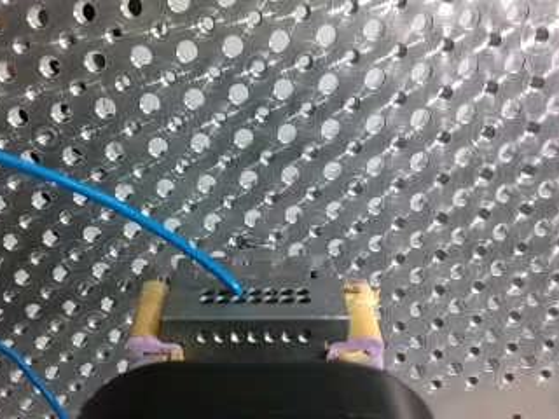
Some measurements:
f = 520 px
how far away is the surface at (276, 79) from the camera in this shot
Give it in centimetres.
The z-distance from the camera to the surface at (276, 79) is 23.3 cm.

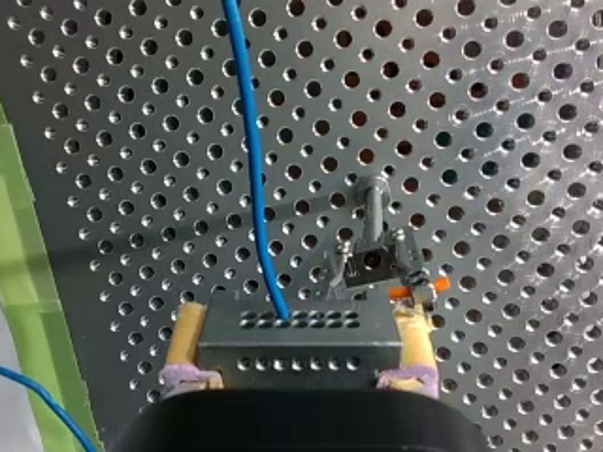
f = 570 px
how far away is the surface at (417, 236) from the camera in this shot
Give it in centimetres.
The z-distance from the camera to the surface at (417, 236) is 31.0 cm.

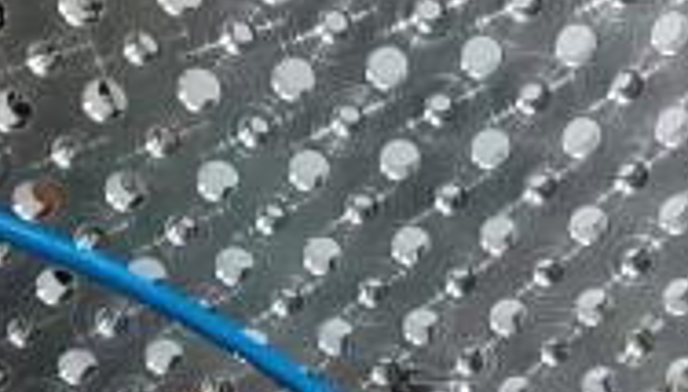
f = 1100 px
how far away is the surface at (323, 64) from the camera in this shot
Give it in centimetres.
The z-distance from the camera to the surface at (323, 64) is 23.5 cm.

